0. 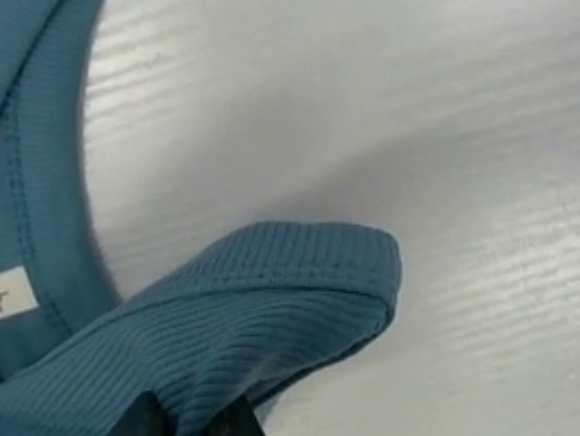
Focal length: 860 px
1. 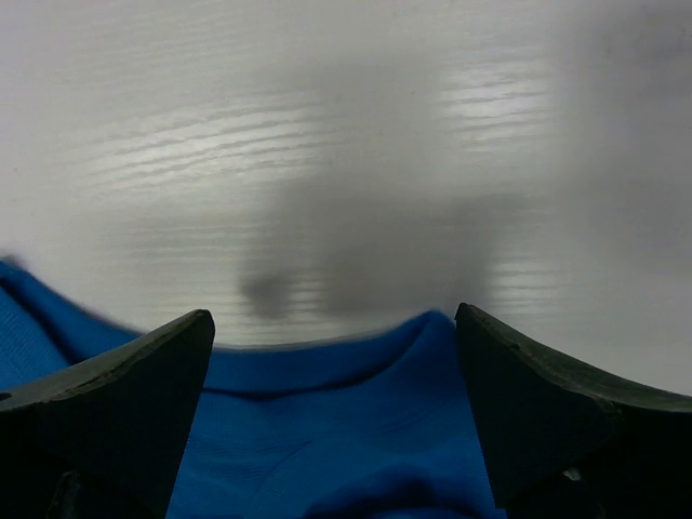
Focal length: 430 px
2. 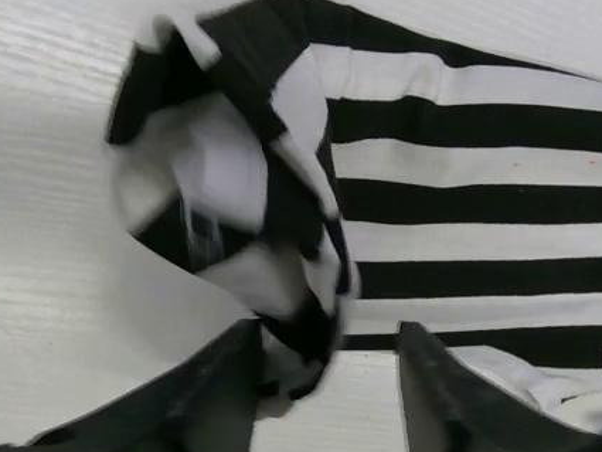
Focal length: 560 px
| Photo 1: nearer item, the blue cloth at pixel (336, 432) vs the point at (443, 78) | The point at (443, 78) |
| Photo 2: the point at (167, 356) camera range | 25.3 centimeters |
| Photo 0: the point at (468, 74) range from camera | 19.5 centimeters |
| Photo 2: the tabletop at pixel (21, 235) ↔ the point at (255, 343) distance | 13.5 centimeters |
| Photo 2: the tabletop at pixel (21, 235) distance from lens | 23.3 centimeters |
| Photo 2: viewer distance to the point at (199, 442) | 9.2 centimeters |
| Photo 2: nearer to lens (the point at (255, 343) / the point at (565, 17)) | The point at (255, 343) |
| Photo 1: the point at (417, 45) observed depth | 13.6 centimeters |
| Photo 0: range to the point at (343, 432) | 21.4 centimeters |
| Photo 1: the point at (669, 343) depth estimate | 15.8 centimeters |
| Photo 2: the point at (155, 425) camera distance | 7.9 centimeters |
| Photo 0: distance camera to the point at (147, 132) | 20.1 centimeters |
